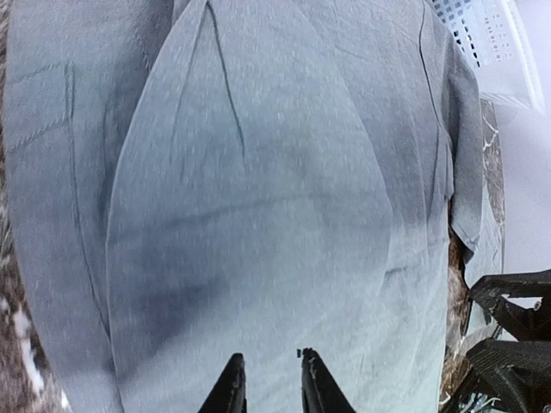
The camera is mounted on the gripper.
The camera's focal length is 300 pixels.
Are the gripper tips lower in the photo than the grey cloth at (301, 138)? Yes
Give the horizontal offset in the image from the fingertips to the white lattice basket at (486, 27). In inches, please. 8.6 inches to the right
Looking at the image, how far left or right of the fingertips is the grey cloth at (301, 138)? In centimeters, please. 1.5 centimeters to the right
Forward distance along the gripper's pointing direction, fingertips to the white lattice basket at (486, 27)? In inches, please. Approximately 7.8 inches
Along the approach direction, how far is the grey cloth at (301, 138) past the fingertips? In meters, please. Approximately 0.091 meters
